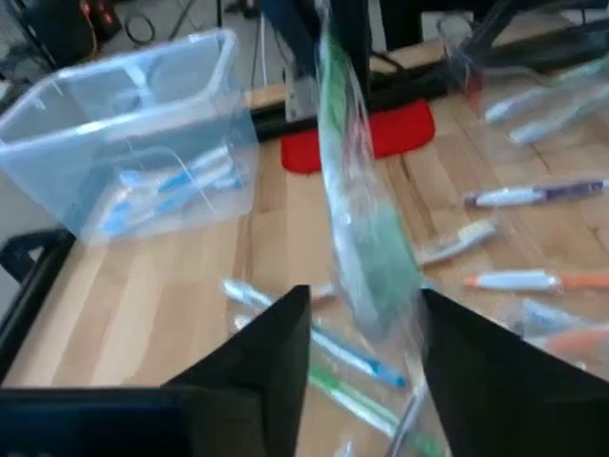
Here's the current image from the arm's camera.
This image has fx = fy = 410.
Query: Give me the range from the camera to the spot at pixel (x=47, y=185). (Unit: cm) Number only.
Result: 42.6
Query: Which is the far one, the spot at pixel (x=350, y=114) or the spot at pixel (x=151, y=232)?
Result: spot at pixel (x=151, y=232)
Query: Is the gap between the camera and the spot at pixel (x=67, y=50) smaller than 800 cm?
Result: yes
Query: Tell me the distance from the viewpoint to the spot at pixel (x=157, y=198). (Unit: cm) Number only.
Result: 44.6
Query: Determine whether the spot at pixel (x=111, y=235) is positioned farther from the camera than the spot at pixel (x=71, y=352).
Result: yes
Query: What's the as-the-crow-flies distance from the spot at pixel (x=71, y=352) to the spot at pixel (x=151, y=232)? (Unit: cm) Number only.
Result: 15.0
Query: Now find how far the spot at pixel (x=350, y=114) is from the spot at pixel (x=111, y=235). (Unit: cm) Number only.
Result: 42.3
